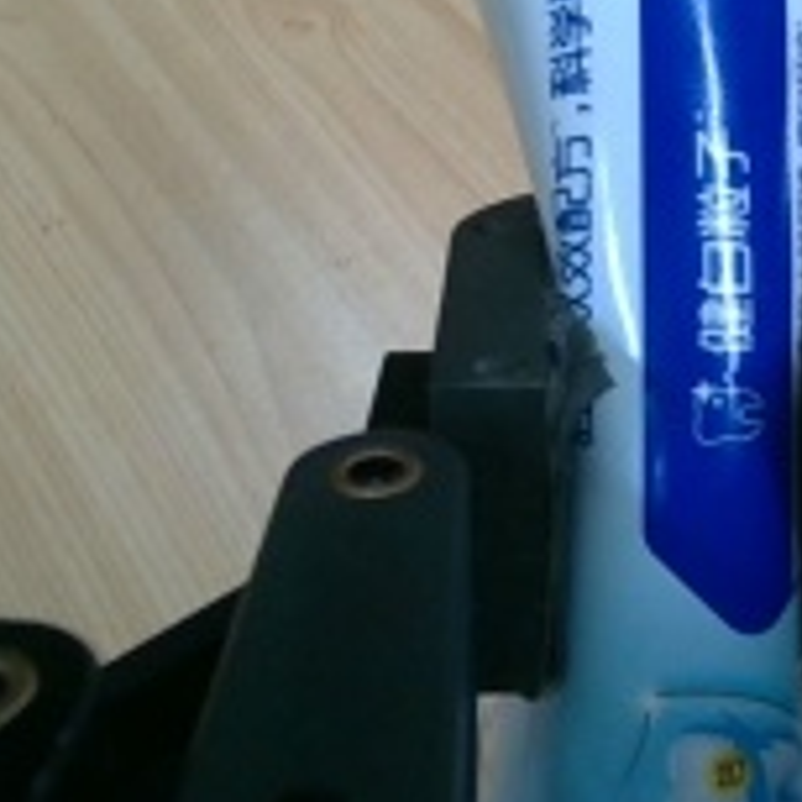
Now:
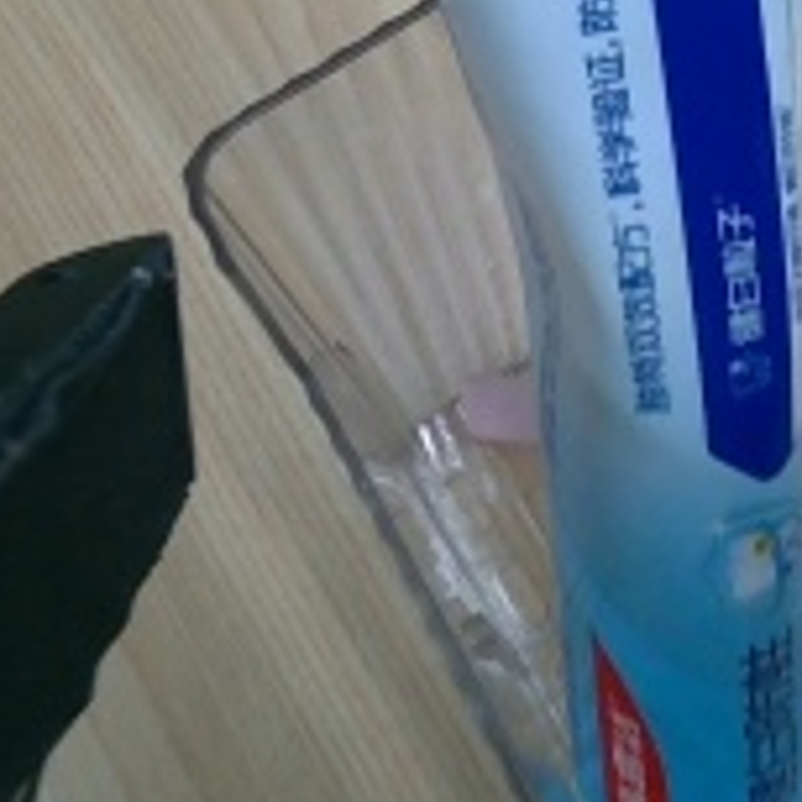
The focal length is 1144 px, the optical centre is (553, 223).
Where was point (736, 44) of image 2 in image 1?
moved
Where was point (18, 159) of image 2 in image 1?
out of view
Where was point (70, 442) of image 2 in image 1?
on the gripper
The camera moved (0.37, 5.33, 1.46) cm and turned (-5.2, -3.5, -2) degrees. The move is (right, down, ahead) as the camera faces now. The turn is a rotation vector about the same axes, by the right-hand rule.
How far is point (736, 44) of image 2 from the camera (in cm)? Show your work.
In image 1: it moved, so can't triangulate
Depth by eye ≈ 11.0 cm
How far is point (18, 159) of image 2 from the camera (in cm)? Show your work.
In image 1: out of view, so can't triangulate
Depth by eye ≈ 25.7 cm
